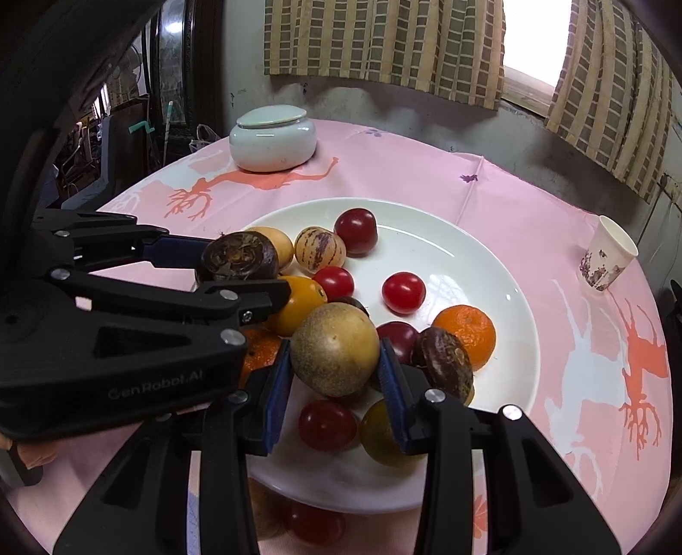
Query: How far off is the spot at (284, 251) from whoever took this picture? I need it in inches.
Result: 7.5 in.
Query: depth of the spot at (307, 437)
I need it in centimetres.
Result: 11.9 cm.
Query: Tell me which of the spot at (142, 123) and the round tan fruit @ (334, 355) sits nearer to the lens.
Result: The round tan fruit @ (334, 355).
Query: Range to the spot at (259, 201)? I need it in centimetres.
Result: 30.0 cm.
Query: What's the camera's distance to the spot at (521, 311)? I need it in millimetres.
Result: 173 mm.
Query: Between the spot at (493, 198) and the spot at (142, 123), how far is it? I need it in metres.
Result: 1.704 m.
